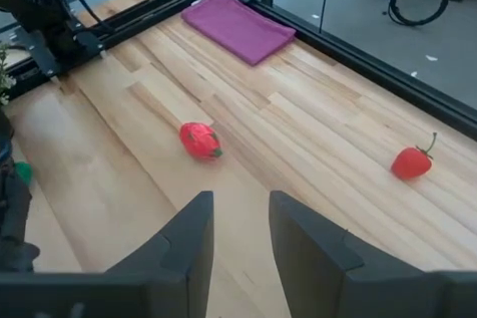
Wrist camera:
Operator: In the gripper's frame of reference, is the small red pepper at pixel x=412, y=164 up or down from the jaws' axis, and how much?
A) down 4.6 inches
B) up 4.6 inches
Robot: A
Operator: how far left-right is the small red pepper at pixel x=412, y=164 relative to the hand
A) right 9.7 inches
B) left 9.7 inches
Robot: A
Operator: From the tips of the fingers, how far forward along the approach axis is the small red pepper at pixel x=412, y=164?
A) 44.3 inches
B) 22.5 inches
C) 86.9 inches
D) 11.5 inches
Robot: D
